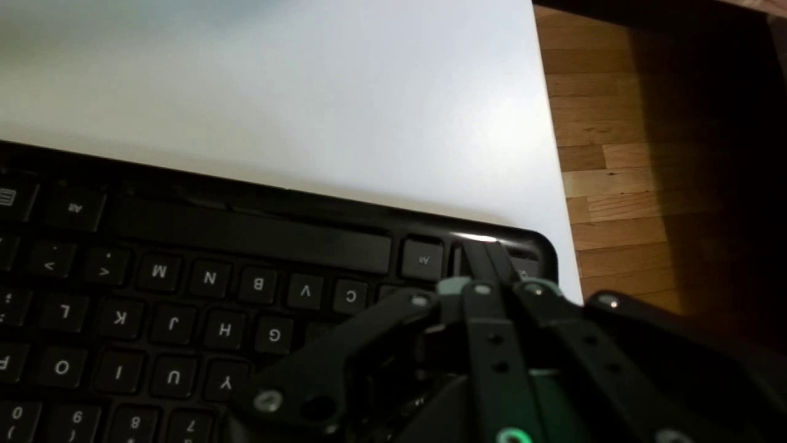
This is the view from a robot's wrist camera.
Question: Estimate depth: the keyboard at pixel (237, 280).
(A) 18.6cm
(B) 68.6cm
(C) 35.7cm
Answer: A

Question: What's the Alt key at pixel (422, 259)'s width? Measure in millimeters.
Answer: 18mm.

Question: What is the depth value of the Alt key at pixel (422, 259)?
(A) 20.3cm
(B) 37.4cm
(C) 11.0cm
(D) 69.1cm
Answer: A

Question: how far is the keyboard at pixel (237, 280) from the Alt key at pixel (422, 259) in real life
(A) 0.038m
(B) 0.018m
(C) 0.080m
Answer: C

